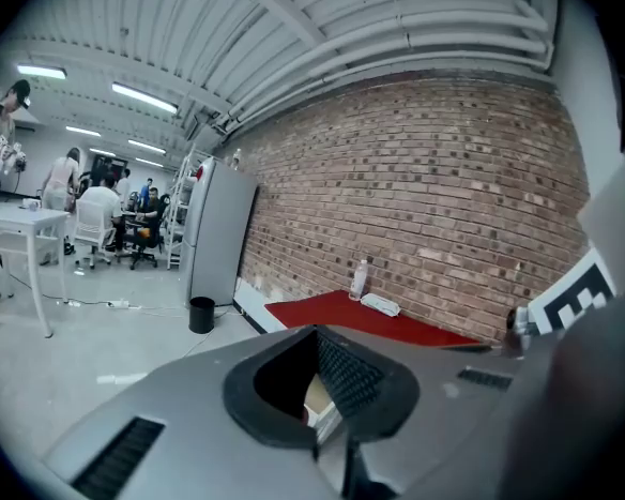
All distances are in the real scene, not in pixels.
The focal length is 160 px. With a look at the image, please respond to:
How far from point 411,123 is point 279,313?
129.6cm

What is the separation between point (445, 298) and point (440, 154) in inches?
30.86

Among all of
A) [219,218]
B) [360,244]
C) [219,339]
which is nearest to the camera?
[360,244]

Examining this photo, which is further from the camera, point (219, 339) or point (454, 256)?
point (219, 339)

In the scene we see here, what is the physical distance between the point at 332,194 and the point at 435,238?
71.9 cm

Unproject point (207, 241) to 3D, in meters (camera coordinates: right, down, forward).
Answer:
(-1.006, -0.079, 1.387)

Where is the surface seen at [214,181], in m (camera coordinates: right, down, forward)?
(-0.899, -0.628, 1.286)

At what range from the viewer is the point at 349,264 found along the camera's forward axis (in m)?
1.006

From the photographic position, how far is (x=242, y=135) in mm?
2273

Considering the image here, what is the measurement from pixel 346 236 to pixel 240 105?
2273 millimetres

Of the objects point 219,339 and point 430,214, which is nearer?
point 430,214

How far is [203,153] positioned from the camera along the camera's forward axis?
200.5 cm

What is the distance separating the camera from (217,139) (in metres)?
2.639

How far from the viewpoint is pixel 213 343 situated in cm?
108.5

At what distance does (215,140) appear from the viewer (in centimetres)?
270.3

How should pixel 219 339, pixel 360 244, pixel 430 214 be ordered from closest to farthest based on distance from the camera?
1. pixel 430 214
2. pixel 360 244
3. pixel 219 339

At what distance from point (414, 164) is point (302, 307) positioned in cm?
97.9

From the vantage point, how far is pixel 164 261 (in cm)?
223.3

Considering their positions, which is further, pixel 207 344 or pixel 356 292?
pixel 207 344

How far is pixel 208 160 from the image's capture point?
127.2 cm

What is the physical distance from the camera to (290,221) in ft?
4.429

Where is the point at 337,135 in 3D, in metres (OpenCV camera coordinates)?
(0.202, -0.914, 1.125)

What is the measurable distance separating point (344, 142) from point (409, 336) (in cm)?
128.4
